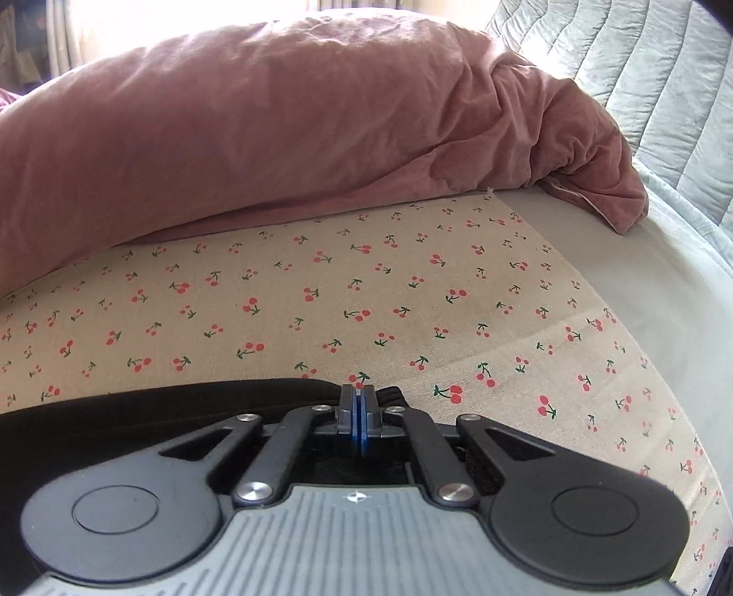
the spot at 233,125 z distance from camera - 21.8 cm.
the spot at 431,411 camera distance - 16.8 cm.
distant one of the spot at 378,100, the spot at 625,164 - The spot at 625,164.
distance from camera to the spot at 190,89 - 19.1 cm.
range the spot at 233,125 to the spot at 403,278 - 17.6 cm.
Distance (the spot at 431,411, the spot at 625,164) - 43.0 cm.
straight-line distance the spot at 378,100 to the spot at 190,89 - 15.8 cm.
